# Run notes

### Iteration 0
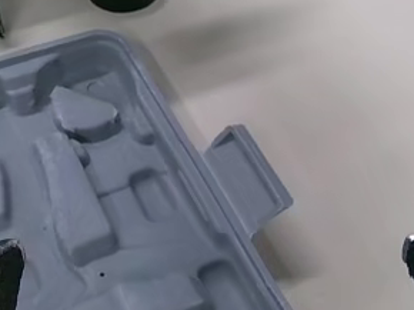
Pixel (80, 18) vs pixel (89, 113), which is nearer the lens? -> Pixel (89, 113)

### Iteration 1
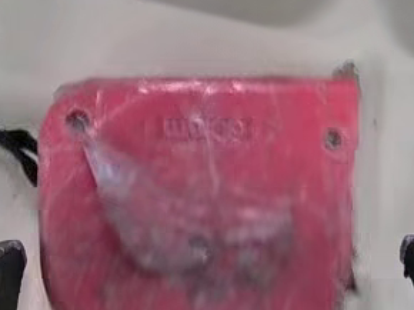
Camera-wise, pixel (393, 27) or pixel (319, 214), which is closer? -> Pixel (319, 214)
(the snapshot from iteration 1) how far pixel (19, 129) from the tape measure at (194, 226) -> About 42 millimetres
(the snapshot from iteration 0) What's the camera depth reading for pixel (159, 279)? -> About 201 millimetres
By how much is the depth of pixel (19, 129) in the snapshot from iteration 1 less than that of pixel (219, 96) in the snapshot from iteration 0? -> 157 millimetres
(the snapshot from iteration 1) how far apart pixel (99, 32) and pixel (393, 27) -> About 60 millimetres
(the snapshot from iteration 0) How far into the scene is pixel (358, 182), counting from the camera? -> About 247 millimetres
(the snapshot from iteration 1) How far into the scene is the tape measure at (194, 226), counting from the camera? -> About 97 millimetres
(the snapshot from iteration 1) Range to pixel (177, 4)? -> About 116 millimetres
